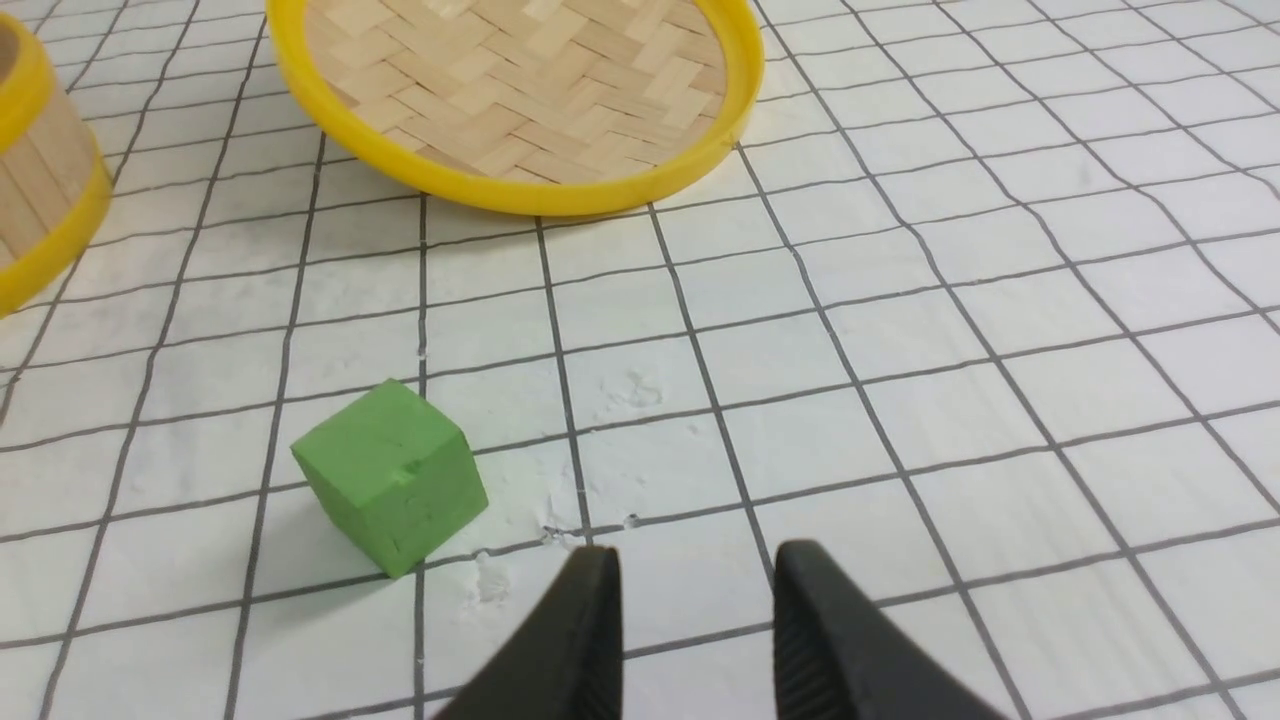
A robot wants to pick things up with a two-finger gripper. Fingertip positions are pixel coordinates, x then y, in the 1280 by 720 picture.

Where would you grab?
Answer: [[325, 594], [517, 455]]

